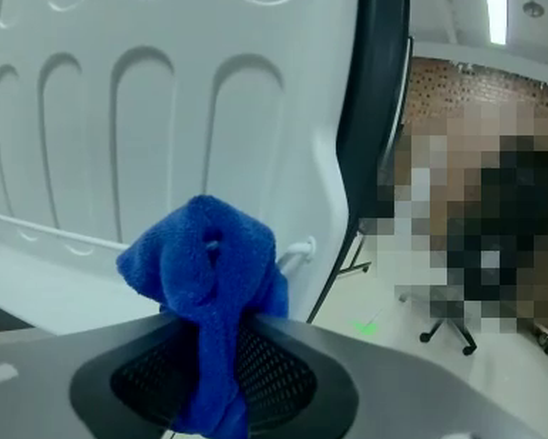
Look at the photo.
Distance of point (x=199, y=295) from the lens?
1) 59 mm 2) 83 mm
2
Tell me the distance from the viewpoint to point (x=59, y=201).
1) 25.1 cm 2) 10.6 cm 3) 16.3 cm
2
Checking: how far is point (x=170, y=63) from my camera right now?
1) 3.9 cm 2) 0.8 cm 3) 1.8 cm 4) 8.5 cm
4
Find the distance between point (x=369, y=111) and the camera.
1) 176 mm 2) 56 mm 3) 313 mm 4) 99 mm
4
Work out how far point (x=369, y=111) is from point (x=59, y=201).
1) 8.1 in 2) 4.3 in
1
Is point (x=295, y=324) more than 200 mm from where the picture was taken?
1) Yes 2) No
2
